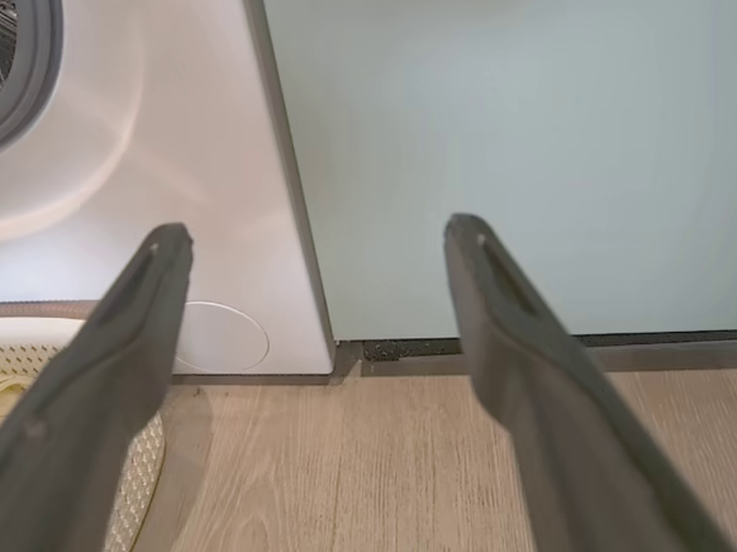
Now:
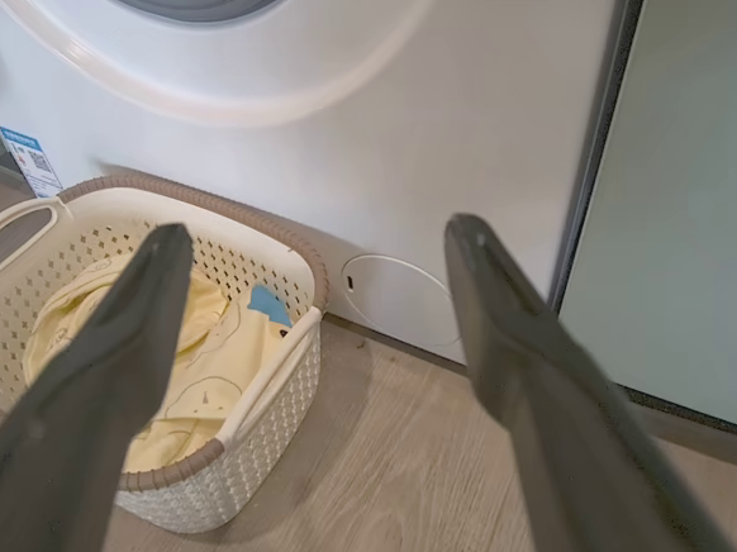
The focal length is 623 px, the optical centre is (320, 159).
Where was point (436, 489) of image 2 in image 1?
[284, 481]
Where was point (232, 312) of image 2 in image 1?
hidden
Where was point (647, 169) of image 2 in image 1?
[327, 169]
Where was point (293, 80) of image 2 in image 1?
[63, 181]
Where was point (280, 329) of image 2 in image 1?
hidden
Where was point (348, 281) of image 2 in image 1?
hidden
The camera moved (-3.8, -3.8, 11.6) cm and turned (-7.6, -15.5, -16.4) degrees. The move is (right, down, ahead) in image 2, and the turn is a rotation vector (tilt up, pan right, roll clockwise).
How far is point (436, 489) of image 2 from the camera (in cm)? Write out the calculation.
Match in image 1: (284, 481)
Lens distortion: small
Corrected for the turn = (284, 481) rotated by (7.6, 15.5, 16.4) degrees = (375, 385)
Disparity in y = 385 − 489 = -104 px
Pixels from centre = 385 − 159 = 226 px
Depth = (focal length × move down − pixels from centre × move ahead) / disparity = (623 × (-3.8) − 226 × 11.6) / (-104) = (-2367.4 − 2621.6) / (-104) = -4989 / (-104) = 48.0 cm
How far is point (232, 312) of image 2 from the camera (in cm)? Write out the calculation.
Match in image 1: hidden, so can't triangulate
Depth ≈ 54.7 cm
